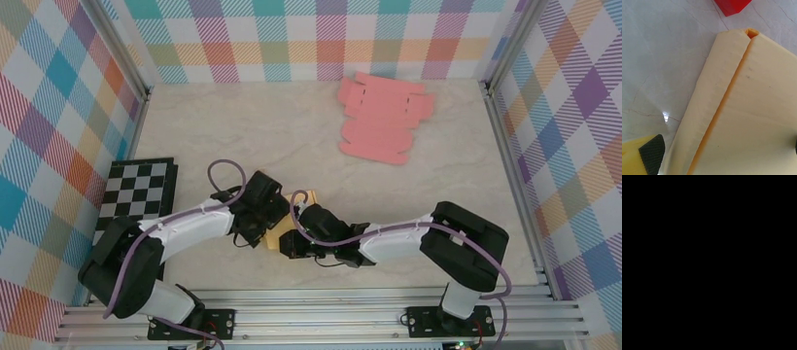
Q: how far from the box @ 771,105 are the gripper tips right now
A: Approximately 3.5 centimeters.
